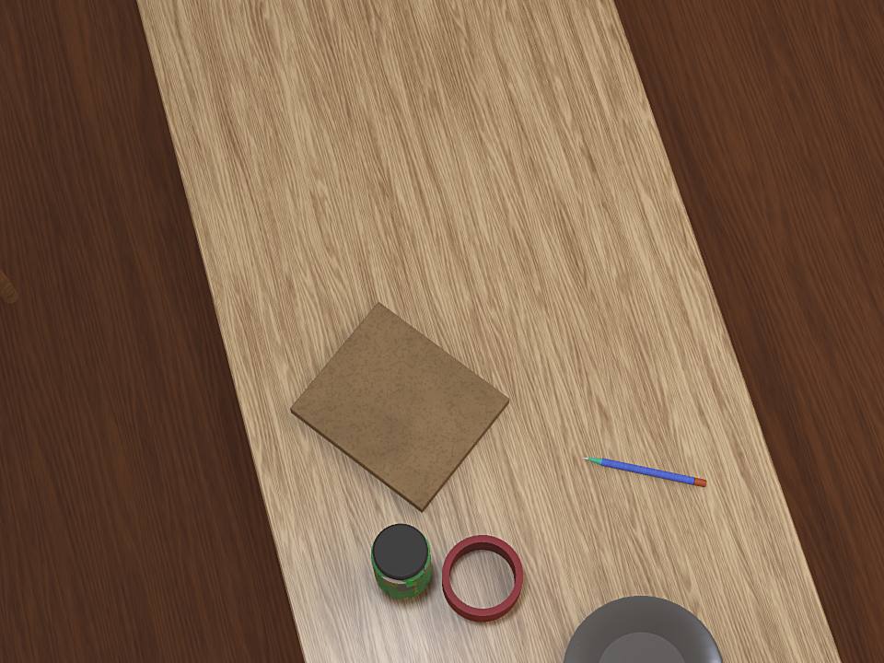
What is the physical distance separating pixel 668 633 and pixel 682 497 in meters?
0.163

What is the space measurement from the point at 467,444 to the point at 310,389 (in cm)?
19.7

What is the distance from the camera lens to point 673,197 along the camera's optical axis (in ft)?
7.244

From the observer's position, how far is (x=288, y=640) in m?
2.961

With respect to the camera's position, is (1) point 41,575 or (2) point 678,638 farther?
(1) point 41,575

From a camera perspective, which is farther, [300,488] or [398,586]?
[300,488]

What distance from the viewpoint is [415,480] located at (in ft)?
6.819

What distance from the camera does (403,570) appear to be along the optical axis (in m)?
1.933

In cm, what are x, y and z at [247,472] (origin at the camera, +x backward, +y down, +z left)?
(-304.7, 24.2, 33.4)

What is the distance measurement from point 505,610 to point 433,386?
0.280 m

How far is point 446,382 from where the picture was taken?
2114mm

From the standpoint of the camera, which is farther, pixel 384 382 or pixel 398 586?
pixel 384 382

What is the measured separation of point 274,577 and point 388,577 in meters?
1.077

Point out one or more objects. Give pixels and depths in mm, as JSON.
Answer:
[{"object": "box", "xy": [400, 406], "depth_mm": 2105}]

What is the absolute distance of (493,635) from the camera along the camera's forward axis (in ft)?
6.712

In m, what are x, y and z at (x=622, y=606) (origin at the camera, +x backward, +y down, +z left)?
(-2.040, 0.315, -0.207)

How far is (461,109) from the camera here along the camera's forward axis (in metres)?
2.244

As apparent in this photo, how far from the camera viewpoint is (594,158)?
2.224m
